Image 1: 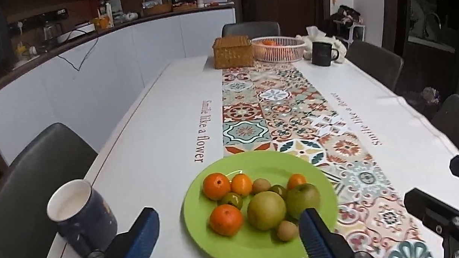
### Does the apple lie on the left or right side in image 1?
right

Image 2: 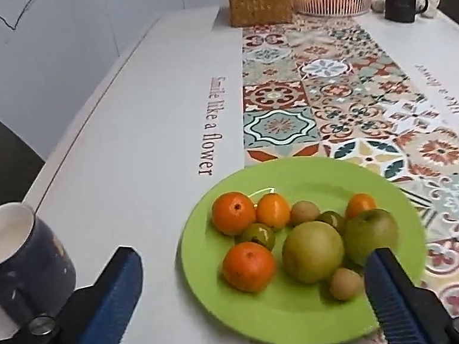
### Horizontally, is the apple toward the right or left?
right

